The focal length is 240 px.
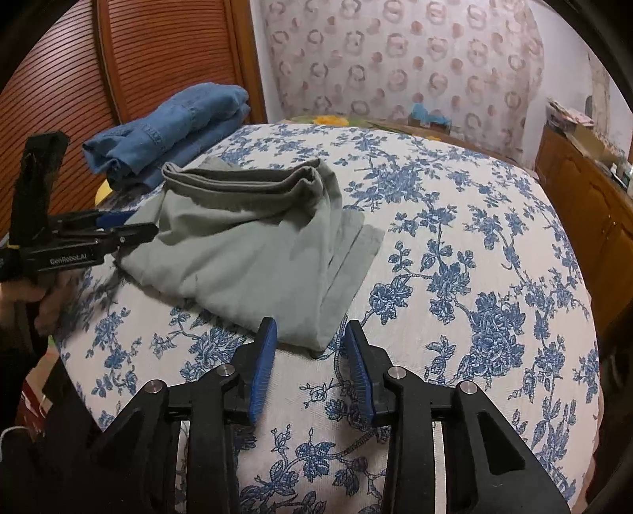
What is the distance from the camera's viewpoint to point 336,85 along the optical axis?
5.405ft

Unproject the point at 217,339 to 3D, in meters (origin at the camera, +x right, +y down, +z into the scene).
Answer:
(-0.056, 0.047, 0.134)

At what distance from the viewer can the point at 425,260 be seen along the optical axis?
160 mm

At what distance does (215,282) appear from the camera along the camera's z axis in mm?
150

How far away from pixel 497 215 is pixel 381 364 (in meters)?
0.208

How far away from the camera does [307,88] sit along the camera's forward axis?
5.756 ft

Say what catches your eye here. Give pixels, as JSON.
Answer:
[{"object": "slatted wooden door", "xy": [158, 59]}]

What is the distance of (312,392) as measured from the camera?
0.361 feet

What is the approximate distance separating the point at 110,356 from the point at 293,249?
161 mm

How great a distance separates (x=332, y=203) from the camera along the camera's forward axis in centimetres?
18.6

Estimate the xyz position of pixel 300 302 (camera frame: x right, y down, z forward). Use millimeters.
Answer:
(-5, 22, 135)

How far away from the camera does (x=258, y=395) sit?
71 millimetres

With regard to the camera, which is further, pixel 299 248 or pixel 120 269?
pixel 120 269

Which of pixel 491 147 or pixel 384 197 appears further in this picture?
pixel 491 147

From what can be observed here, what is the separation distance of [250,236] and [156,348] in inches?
4.09

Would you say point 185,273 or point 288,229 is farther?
point 288,229

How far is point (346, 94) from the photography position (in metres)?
1.680

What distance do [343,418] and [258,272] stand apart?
0.329 ft
